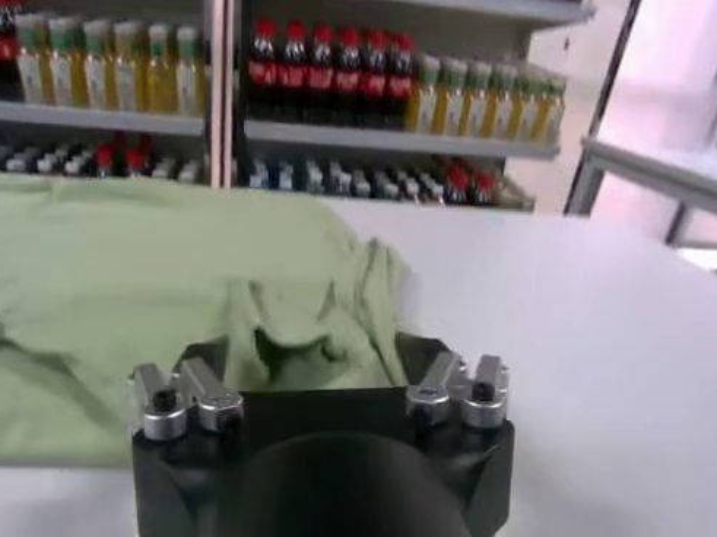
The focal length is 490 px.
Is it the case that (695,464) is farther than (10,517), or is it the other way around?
(695,464)

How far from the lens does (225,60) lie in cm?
106.7

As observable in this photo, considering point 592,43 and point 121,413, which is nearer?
point 121,413

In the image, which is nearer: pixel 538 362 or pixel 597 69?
pixel 538 362

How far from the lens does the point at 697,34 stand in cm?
200.6

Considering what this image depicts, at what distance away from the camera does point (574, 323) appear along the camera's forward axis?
1.065 ft

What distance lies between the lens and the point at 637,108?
2.10m

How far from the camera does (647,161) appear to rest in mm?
1061

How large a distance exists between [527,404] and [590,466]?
0.04 m

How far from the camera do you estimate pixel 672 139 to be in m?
2.19

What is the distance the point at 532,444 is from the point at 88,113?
4.149ft

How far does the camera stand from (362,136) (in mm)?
1283

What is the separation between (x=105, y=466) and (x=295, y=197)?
0.33 meters

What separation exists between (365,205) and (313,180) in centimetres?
85.6

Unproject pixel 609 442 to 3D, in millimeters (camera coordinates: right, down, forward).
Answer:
(114, 79, 226)

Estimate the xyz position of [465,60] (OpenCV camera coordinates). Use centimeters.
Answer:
(29.0, -57.0, 135.3)

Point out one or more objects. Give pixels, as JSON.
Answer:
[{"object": "rumpled sleeve", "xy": [349, 314]}]

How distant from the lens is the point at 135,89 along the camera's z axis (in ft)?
3.83
